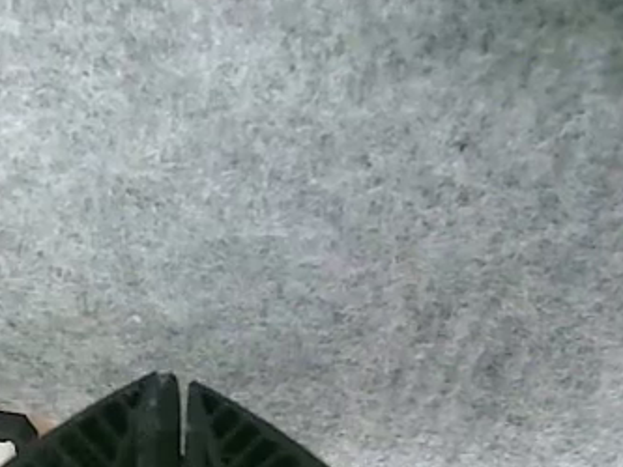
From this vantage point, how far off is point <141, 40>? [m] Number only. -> 0.166
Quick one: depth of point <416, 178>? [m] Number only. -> 0.183
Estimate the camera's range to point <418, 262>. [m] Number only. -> 0.195
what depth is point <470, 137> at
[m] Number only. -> 0.177
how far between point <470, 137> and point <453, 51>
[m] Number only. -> 0.019
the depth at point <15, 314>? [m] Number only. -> 0.207
